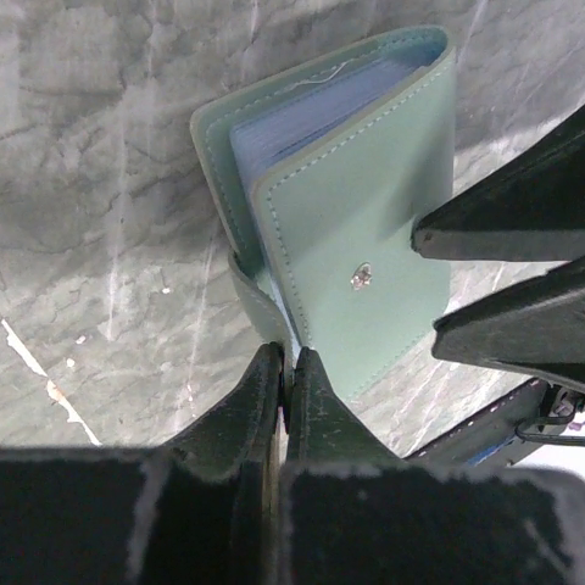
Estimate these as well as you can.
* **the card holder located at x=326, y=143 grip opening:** 7.0 cm
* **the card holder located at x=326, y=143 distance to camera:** 12.1 cm
